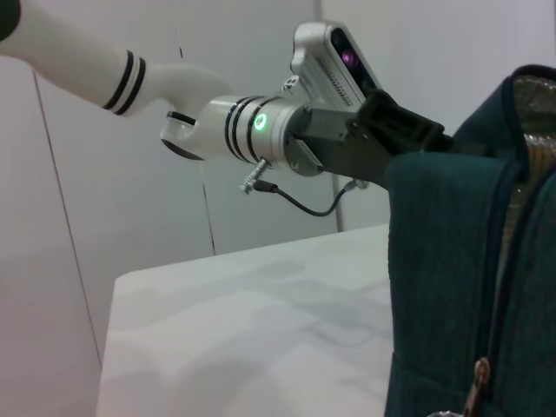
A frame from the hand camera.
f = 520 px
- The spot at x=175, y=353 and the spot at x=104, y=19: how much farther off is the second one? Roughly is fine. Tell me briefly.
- Close to 0.9 m.
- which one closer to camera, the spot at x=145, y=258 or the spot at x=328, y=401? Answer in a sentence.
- The spot at x=328, y=401 is nearer.
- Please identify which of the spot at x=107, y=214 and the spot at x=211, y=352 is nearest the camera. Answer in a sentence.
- The closer one is the spot at x=211, y=352.
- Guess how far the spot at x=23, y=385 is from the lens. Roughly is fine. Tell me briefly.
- Estimated at 1.5 m.
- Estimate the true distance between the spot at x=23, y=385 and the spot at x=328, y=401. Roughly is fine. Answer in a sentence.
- They're about 1.4 m apart.
